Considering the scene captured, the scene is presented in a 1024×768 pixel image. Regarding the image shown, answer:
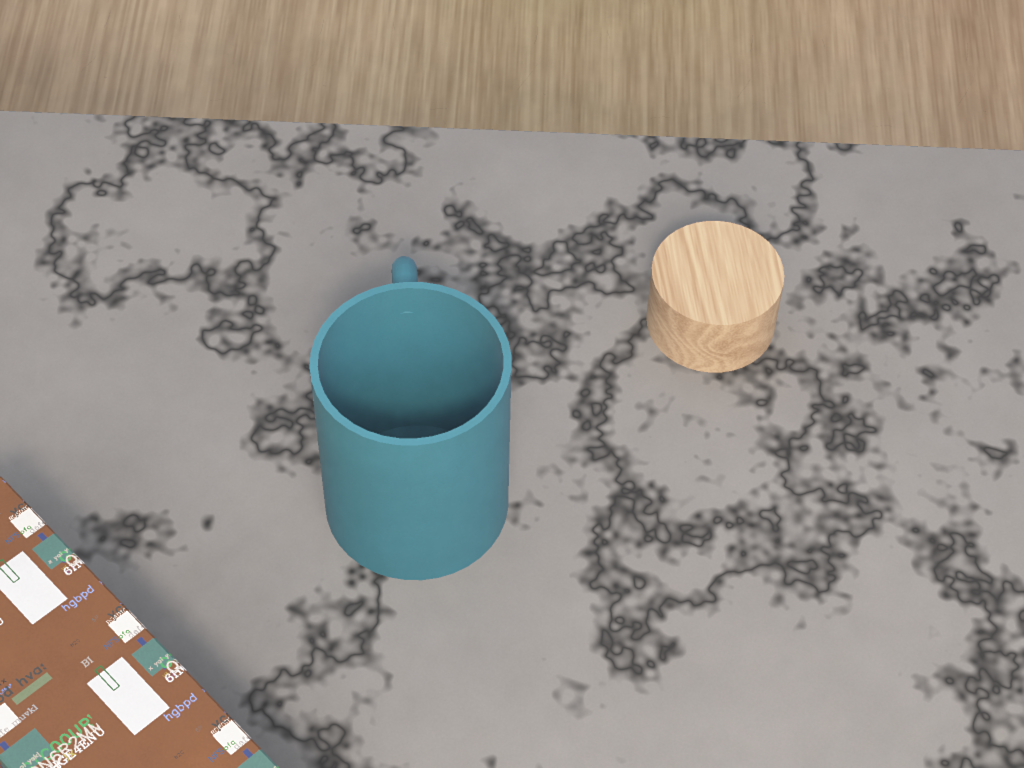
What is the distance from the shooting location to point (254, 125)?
968 millimetres

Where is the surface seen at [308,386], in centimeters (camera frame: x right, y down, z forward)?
(-8.6, 0.1, 88.4)

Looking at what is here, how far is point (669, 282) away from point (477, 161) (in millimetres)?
130

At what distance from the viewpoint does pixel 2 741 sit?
686mm

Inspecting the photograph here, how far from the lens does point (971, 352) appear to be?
0.899 metres

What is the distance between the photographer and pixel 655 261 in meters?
0.882

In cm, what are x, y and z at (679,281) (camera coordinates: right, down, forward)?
(7.0, -4.3, 87.6)

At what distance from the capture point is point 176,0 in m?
2.008

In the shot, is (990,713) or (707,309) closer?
(990,713)

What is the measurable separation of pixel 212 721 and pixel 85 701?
43mm

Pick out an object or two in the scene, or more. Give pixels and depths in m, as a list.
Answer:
- mug [413, 389]: 0.847 m

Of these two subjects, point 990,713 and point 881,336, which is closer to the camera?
point 990,713

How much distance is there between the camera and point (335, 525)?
32.66 inches

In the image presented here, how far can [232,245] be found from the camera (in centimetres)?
92.7

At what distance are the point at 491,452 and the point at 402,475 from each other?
0.120 feet

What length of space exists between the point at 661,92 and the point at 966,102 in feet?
0.927

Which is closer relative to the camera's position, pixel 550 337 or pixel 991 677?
pixel 991 677

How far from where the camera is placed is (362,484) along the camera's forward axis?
30.78 inches
